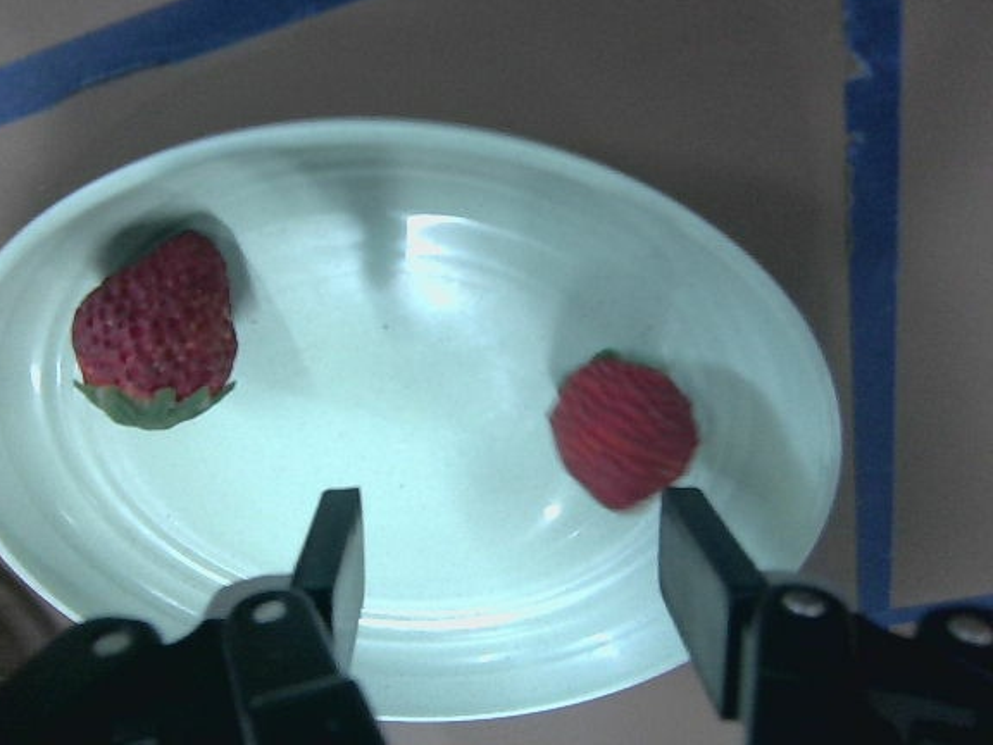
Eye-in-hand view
How should I move — left/right, up/down — so the gripper aims at the plate at (428, 269), in inches?
left: 1 in, up: 2 in

Where does the strawberry at (152, 331) sit laterally compared with the fingertips, in inches?
left: 3 in

Going by the picture from the wrist, should the gripper shift up or shift down to point at the strawberry at (152, 331)?
up

